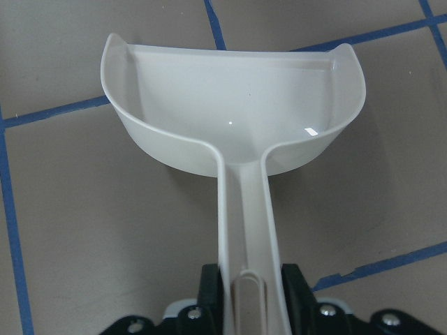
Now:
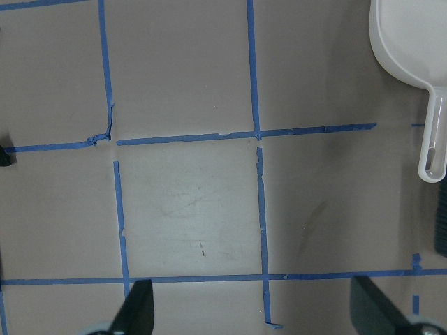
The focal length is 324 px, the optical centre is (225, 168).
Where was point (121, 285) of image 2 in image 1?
out of view
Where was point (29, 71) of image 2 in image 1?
out of view
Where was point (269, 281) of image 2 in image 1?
out of view
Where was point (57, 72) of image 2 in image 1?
out of view
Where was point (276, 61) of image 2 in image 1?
[53, 238]
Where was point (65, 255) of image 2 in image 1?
out of view
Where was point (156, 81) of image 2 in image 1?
out of view
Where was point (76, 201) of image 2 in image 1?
out of view
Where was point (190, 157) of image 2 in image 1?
out of view
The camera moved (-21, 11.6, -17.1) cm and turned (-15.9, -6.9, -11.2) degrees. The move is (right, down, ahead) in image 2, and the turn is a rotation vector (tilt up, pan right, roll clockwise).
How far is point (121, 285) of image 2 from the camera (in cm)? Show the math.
In image 1: out of view, so can't triangulate
Depth ≈ 56.6 cm
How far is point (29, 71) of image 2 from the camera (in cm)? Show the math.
In image 1: out of view, so can't triangulate
Depth ≈ 54.6 cm
